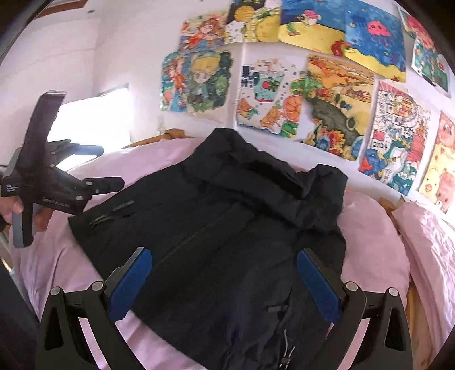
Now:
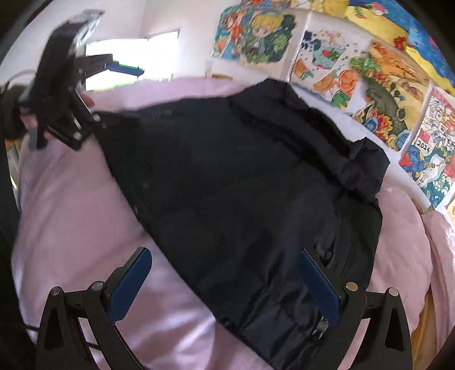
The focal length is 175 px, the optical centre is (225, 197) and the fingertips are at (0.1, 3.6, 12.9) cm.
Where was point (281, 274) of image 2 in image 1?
[240, 337]
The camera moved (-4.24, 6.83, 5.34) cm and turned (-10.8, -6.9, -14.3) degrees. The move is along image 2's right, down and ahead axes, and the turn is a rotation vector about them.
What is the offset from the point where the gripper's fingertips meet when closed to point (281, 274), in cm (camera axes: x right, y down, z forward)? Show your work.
In image 1: (240, 337)
Lens distortion: too large to triangulate
Estimated depth ≈ 12.3 cm
Right of the camera ≈ 4.4 cm
Down from the camera ≈ 6.0 cm
From the fingertips = (right, down, depth) - fingertips = (4.4, 6.0, 12.3) - (0.1, 3.6, 12.9) = (4.3, 2.4, -0.6) cm
Between the fingers? no
